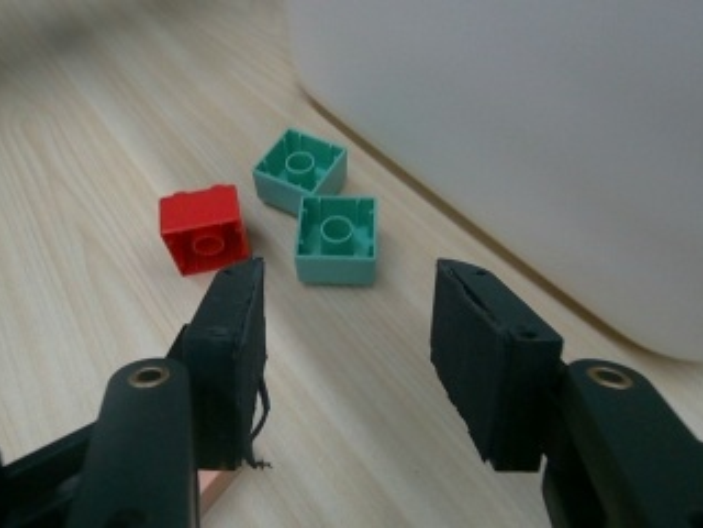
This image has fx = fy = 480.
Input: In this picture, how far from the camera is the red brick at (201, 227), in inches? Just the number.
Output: 7.1
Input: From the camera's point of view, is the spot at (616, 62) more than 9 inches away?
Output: no
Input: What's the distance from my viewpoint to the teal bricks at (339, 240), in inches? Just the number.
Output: 7.4
